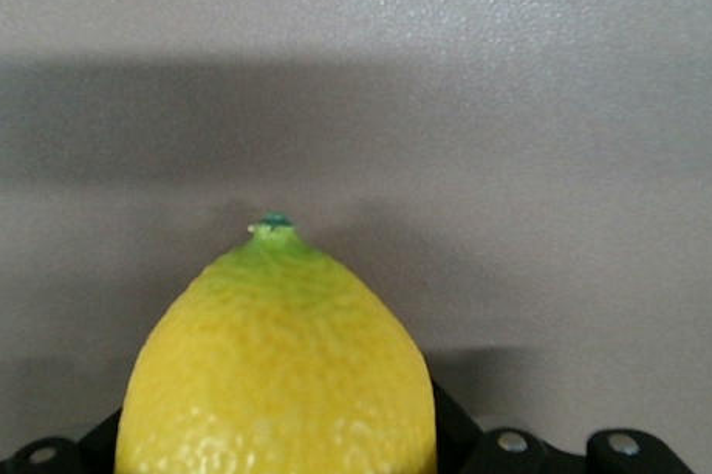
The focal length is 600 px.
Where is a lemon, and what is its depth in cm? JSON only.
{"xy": [280, 400], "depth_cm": 9.3}
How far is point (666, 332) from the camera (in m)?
0.147
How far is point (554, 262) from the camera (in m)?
0.144
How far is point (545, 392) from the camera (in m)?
0.150
